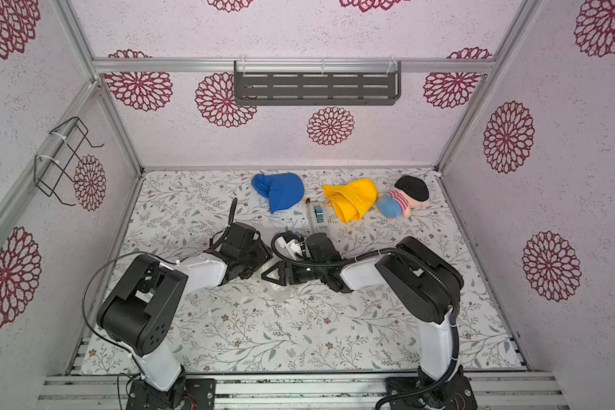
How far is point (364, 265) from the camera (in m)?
0.661
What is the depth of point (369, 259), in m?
0.664
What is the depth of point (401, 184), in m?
1.098
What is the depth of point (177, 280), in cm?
49.4
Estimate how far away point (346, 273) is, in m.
0.724
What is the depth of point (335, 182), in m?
1.196
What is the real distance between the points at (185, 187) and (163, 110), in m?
0.278
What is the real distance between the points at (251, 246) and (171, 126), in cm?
55.3
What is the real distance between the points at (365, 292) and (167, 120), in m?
0.855
